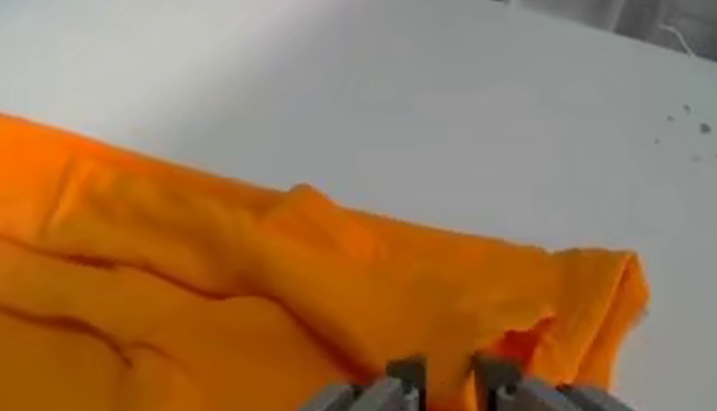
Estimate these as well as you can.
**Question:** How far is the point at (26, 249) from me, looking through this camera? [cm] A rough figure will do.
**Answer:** 31 cm

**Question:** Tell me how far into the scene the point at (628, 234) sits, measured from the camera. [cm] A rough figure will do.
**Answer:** 36 cm

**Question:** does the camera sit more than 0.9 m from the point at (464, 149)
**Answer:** nope

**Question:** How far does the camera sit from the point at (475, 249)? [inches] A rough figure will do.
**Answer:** 13 in

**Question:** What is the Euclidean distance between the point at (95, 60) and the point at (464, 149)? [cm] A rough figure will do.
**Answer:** 27 cm

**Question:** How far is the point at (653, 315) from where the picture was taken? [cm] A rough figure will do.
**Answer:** 31 cm

